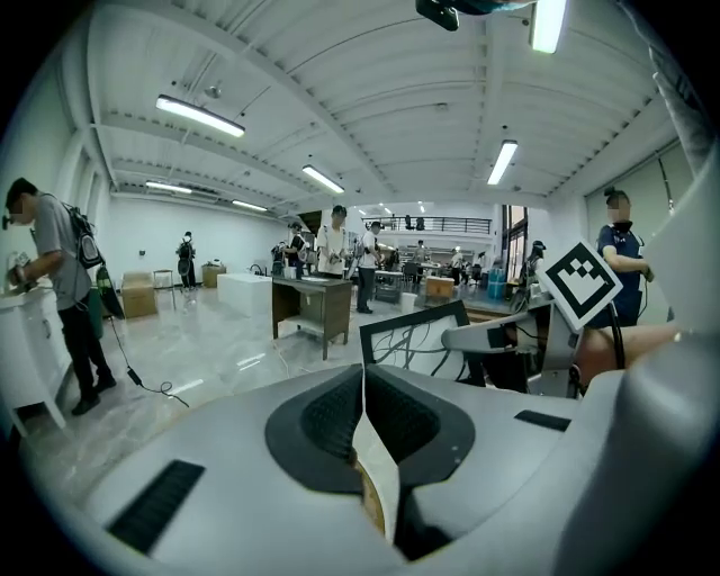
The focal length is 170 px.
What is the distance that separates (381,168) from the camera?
3011 millimetres

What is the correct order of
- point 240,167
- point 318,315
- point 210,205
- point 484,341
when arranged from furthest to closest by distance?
point 210,205
point 240,167
point 318,315
point 484,341

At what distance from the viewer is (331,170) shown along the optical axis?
126.03 inches

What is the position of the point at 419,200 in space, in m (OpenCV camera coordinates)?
(1.463, -2.136, 3.969)

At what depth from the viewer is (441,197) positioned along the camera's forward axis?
3.693 m

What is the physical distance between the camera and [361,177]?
343.4 centimetres

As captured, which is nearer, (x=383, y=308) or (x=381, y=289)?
(x=383, y=308)

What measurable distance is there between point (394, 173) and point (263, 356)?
3.873 m

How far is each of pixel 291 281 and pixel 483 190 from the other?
439.6 centimetres

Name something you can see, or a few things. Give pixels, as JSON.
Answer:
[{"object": "person", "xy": [60, 291]}]

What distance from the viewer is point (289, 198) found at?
4550 millimetres

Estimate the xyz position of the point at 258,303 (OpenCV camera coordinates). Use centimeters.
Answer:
(-168.5, 30.9, 251.0)

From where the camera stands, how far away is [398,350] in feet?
0.702

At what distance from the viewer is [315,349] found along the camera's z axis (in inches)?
69.33

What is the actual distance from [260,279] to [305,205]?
3.183 m

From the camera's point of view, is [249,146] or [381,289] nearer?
[249,146]

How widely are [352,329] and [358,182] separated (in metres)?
3.366

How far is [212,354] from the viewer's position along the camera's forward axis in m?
1.303
